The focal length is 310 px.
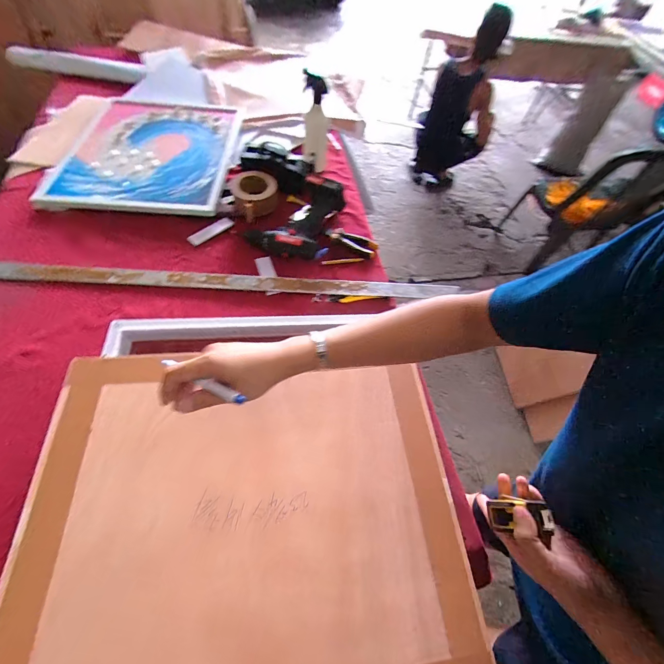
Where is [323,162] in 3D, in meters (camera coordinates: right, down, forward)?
(-0.025, -0.516, 0.952)

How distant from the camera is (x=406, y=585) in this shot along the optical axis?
1.390ft

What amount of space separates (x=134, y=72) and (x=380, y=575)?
155.8 cm

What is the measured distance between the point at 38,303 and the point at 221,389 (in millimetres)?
553

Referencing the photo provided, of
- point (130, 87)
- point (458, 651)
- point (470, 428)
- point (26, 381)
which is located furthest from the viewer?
point (470, 428)

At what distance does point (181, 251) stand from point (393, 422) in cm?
61.6

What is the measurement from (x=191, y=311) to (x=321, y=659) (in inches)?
23.51

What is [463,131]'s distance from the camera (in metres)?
2.28

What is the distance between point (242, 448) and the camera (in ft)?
1.60

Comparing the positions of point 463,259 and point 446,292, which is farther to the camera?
point 463,259

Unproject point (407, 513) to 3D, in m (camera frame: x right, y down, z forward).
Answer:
(0.115, 0.276, 0.475)

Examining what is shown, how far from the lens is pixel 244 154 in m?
0.81

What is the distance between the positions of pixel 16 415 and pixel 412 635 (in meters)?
0.71

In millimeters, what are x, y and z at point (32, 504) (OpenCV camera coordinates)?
(-402, 231, 418)

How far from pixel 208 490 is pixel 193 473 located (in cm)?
3.3

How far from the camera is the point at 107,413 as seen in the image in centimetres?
47.0

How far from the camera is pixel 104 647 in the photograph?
34.7 cm

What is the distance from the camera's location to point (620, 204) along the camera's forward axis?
1.54 metres

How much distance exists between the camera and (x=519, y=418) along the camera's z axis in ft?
4.53

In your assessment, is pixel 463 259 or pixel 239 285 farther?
pixel 463 259

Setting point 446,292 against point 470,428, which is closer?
point 446,292

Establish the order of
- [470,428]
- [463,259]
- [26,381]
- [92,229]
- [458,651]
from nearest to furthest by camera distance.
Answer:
1. [458,651]
2. [26,381]
3. [92,229]
4. [470,428]
5. [463,259]

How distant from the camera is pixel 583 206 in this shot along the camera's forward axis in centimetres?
154.1
